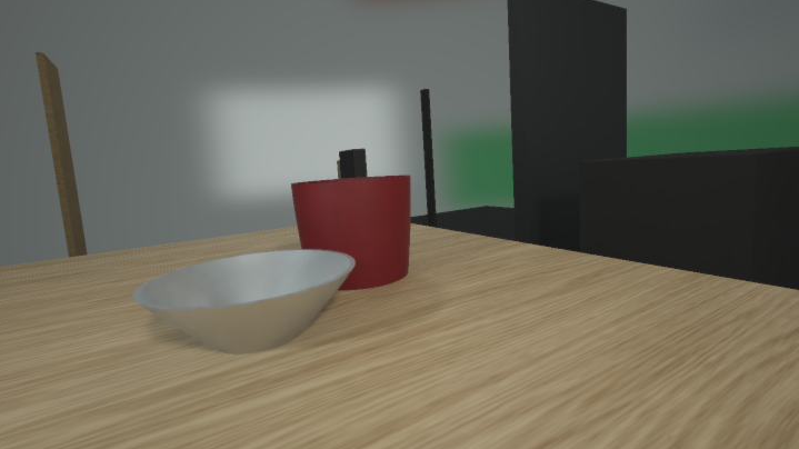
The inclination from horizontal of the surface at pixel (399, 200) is 87 deg.
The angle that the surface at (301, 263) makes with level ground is 50 deg.
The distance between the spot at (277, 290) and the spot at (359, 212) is 10.6 cm.
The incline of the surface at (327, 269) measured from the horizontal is 49 deg.
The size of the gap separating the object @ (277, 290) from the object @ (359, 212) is 2.3 cm.
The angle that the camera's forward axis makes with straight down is 81 deg.
